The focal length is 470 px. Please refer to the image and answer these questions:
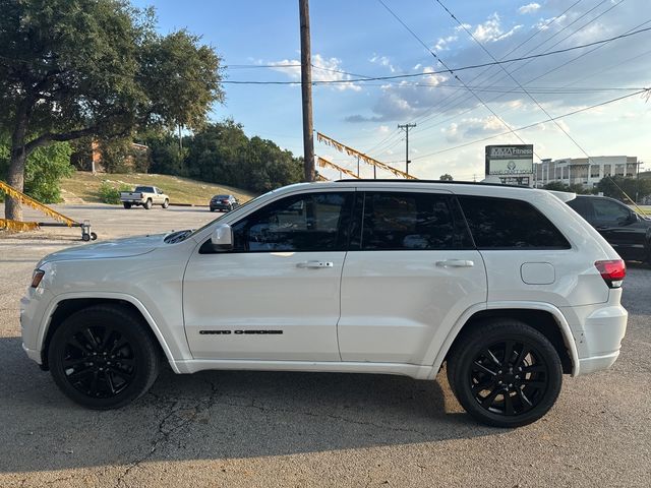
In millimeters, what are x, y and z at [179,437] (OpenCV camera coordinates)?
(-1020, 1355, 3320)

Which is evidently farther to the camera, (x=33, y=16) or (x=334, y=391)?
(x=33, y=16)

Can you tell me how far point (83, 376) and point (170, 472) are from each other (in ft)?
4.11

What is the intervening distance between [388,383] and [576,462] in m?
1.61

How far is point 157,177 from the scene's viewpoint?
76.5 meters

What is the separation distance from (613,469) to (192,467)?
2660 mm

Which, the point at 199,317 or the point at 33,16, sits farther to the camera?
the point at 33,16

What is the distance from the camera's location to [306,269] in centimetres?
347

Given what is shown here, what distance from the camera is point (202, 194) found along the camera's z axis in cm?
6925

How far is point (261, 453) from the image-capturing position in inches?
124

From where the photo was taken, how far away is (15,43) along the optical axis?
45.5 ft

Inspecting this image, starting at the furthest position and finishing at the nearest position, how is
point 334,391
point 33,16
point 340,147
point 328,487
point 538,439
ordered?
point 340,147, point 33,16, point 334,391, point 538,439, point 328,487

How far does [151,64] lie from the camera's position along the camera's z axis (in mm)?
15695

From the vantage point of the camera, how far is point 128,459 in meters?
3.06

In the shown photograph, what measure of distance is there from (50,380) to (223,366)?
177 cm

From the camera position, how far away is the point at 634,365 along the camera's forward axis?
4863 millimetres

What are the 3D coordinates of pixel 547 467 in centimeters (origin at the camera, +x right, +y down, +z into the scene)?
(142, 142, 303)

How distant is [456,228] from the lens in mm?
3559

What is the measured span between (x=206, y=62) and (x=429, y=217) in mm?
15469

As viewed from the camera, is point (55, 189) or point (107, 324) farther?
point (55, 189)

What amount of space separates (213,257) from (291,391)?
1394 mm

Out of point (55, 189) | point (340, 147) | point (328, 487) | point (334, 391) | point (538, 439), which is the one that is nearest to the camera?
point (328, 487)

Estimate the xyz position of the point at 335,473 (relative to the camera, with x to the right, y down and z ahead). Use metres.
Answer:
(0.06, 1.42, 2.94)
